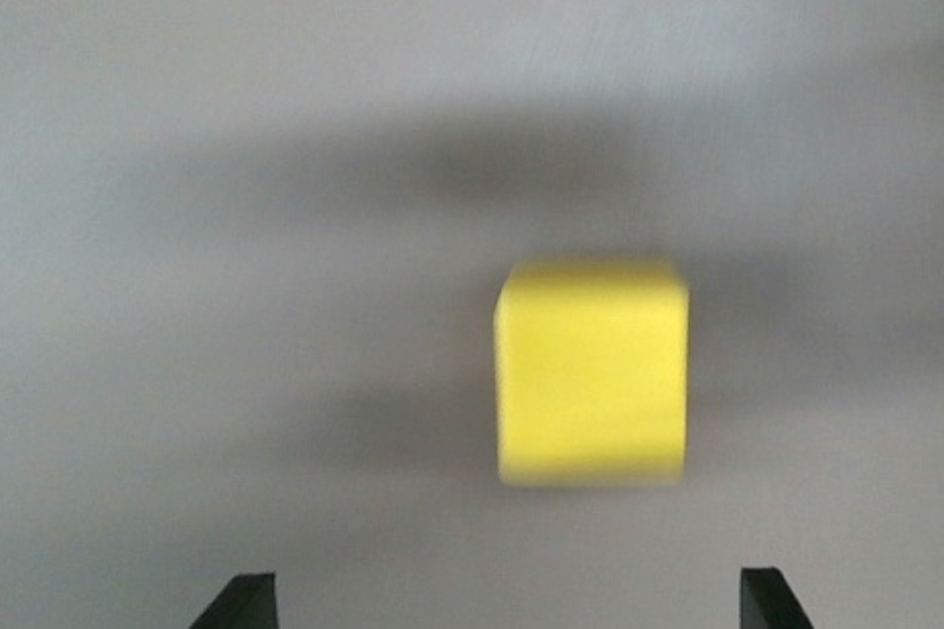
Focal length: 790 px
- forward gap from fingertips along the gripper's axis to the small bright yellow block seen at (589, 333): 4.5 cm
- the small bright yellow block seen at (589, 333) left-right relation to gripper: right
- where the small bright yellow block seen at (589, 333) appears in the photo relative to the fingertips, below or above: above
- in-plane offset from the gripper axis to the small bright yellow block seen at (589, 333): 1.9 cm right; 4.5 cm up
